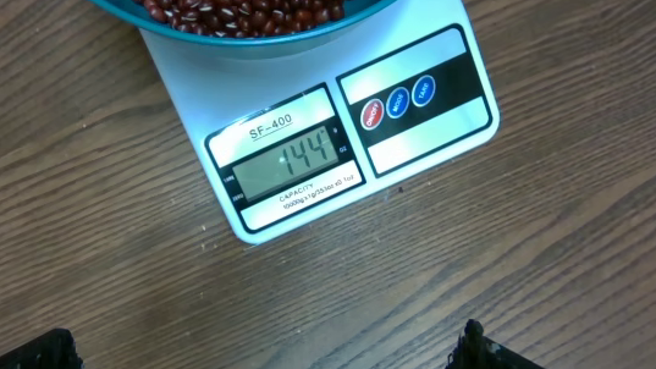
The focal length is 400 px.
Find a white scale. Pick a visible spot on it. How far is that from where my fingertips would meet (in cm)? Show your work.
Where the fingertips would meet: at (268, 352), depth ≈ 9.5 cm
White scale: at (315, 125), depth ≈ 20.3 cm
Ahead = object depth - fingertip depth = 20.3 - 9.5 = 10.8 cm
Right of the fingertips ≈ 2.3 cm
Down from the fingertips ≈ -7.8 cm
Distance = √(ahead² + right² + down²) = √(10.8² + 2.3² + (-7.8)²) = 13.5 cm
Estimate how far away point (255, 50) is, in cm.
15.5
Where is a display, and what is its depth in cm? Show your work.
Location: (299, 157)
Edge pixels: (239, 184), (331, 143)
Size in the image = √((331 - 239)² + (184 - 143)²) = 101 px
Actual size ≈ 5.2 cm
Depth = focal length · actual size / size in the image = 400 · 5.2 / 101 = 20.6 cm
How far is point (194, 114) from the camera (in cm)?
20.1
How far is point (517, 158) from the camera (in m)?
0.223
